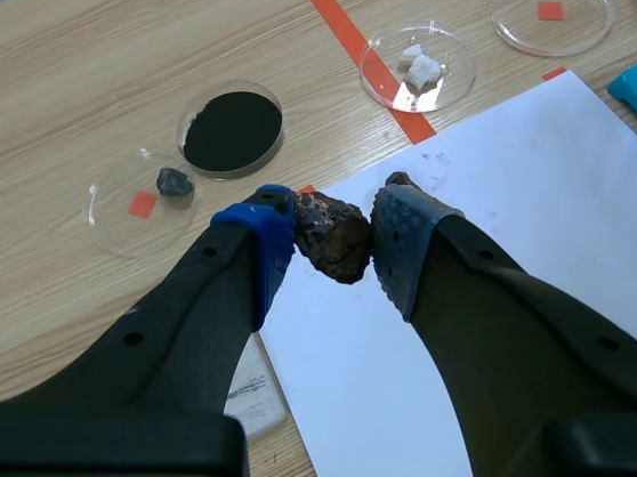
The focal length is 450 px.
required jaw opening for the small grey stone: 0.026 m
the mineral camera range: 0.144 m
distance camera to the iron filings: 0.371 m
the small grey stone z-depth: 0.340 m
